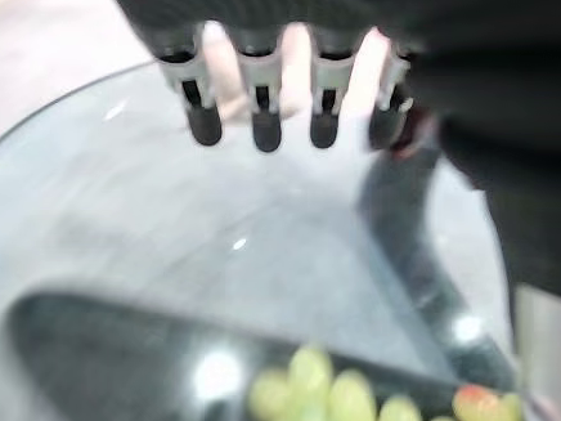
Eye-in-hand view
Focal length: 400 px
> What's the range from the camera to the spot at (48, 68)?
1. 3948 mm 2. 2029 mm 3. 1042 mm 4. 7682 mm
3.
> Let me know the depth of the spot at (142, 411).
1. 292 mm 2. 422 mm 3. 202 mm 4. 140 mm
3.
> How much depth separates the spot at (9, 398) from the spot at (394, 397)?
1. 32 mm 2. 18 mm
1.
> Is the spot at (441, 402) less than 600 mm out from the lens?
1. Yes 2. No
1.
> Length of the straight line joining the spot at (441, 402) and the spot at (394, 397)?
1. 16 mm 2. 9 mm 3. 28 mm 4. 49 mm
3.
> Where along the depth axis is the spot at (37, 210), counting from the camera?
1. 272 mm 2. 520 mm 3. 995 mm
1.
